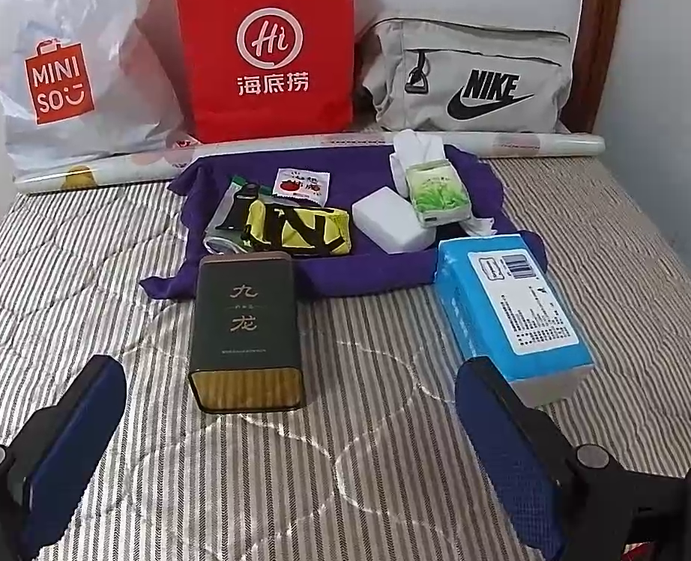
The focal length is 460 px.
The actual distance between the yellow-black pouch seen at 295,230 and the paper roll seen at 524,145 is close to 38.7cm.
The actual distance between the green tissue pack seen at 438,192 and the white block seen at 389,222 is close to 5.8cm.
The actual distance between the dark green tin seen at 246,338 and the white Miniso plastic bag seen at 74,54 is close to 40.8cm.
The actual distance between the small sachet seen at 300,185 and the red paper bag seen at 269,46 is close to 19.2cm.
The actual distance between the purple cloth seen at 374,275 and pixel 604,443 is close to 26.5cm.
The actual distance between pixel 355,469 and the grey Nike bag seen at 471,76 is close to 52.9cm.
